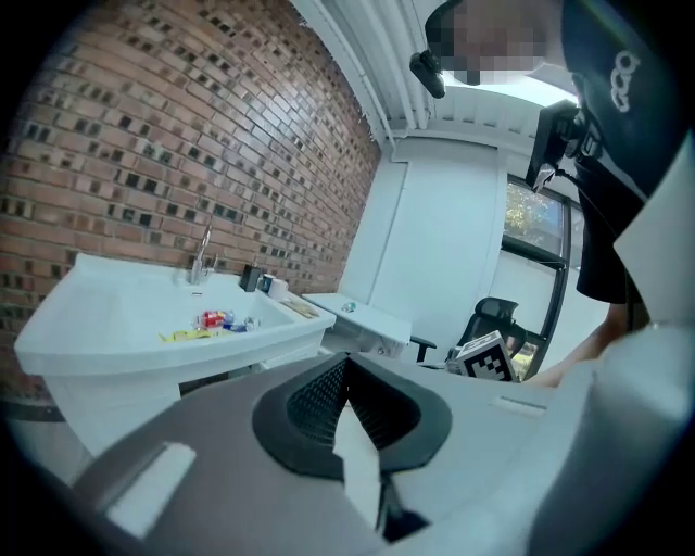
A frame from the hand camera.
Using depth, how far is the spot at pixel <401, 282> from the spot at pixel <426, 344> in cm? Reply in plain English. The spot at pixel <426, 344> lies at a distance from the spot at pixel <401, 282> of about 62 centimeters.
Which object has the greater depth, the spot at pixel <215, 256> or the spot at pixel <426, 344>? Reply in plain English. Between the spot at pixel <215, 256> and the spot at pixel <426, 344>, the greater distance from the camera belongs to the spot at pixel <426, 344>.
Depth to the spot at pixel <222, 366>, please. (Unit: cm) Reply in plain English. From the viewpoint of this photo, the spot at pixel <222, 366> is 36 centimeters away.
